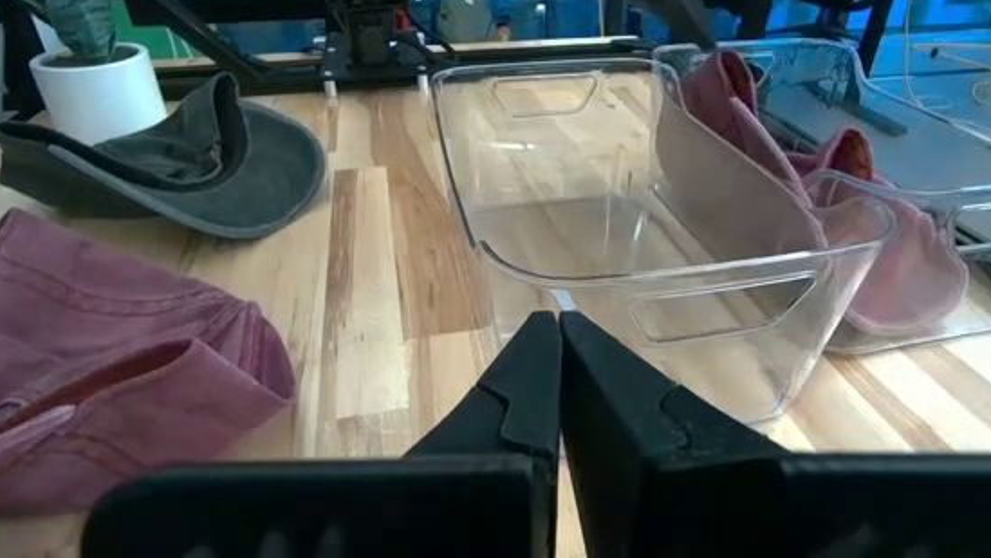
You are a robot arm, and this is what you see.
- State the distance between the gripper fingertips and the pink cloth at (51, 432).
A) 22.1 cm B) 3.0 cm C) 11.4 cm D) 5.9 cm
- A
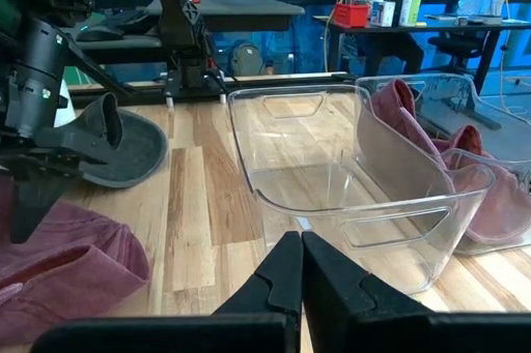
- State the distance between the gripper fingertips and the pink cloth at (11, 288).
A) 10.1 cm B) 4.7 cm C) 21.6 cm D) 2.2 cm
- C
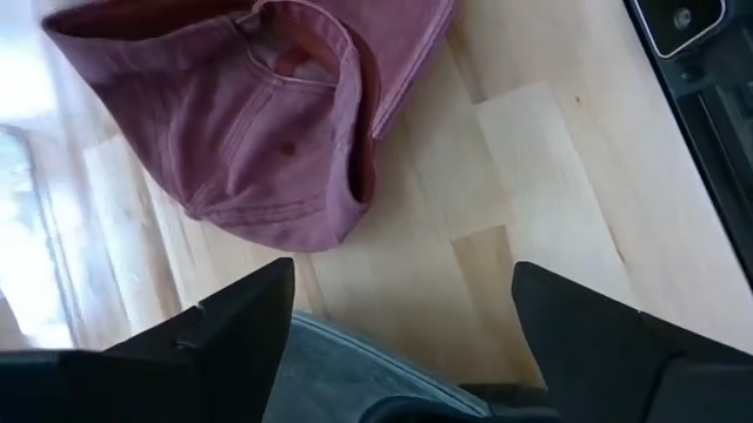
- State the distance between the gripper fingertips and the hat.
A) 19.8 cm B) 10.9 cm
- A
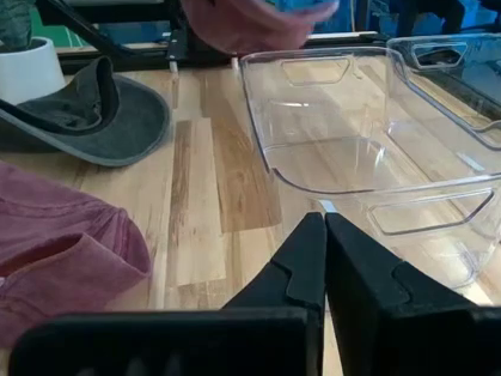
- State the distance between the gripper fingertips and the dark hat at (99, 120).
A) 30.6 cm B) 43.9 cm
- B
